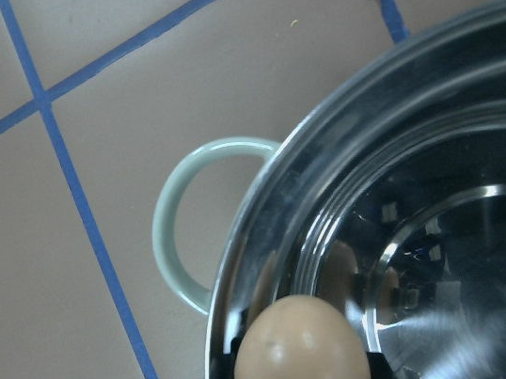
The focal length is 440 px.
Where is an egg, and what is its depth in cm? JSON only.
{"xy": [302, 371], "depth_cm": 12.3}
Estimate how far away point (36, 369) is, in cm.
33.0
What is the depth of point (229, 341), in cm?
15.7
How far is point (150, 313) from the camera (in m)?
0.305
